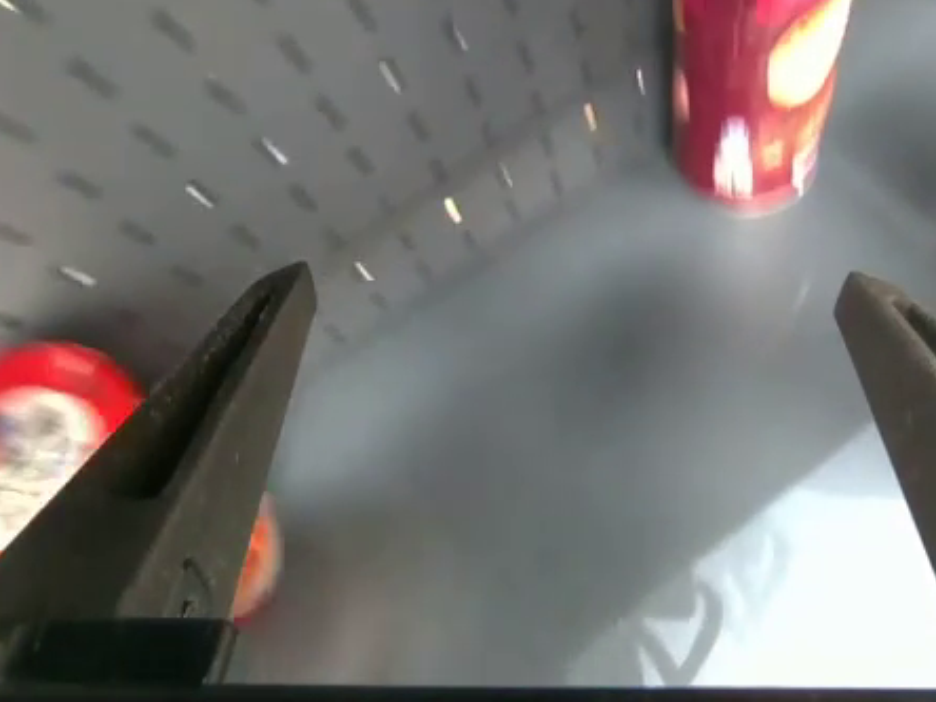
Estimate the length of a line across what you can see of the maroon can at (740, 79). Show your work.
Physical span ≈ 5.8 cm
Opposite edges: (673, 79), (833, 79)
Span in pixels = 833 − 673 = 160 px
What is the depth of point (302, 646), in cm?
25.8
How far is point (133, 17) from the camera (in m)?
0.175
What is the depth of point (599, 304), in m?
0.302
